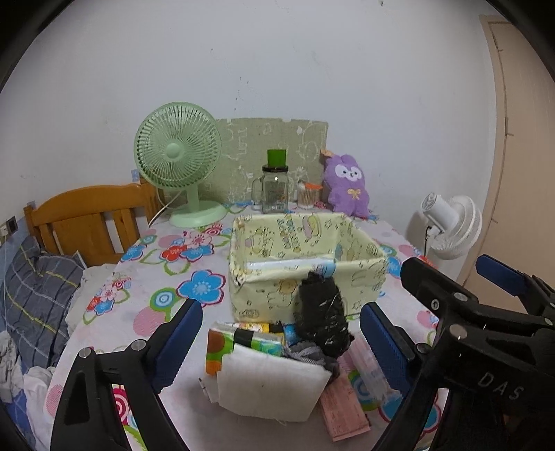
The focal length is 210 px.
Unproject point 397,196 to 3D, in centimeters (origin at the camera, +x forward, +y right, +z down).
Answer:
(77.8, 48.9, -19.0)

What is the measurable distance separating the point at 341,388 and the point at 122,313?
0.331 m

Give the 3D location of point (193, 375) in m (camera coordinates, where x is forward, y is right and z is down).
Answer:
(0.198, -0.101, 0.154)

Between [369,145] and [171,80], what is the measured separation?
2.367ft

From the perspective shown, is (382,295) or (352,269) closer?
(352,269)

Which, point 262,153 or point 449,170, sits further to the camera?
point 449,170

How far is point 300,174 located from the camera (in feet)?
2.288

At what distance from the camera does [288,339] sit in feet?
0.840

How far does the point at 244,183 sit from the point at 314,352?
0.601 m

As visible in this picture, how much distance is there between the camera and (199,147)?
41.7cm

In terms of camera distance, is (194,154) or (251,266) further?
(194,154)

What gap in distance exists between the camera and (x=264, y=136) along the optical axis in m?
0.621

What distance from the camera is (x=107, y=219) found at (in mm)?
644

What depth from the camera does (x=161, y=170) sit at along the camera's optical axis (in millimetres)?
413

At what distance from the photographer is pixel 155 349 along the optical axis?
2.65 inches

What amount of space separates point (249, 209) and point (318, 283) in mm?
485

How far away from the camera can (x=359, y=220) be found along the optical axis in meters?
0.607

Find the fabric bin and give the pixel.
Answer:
(305, 263)
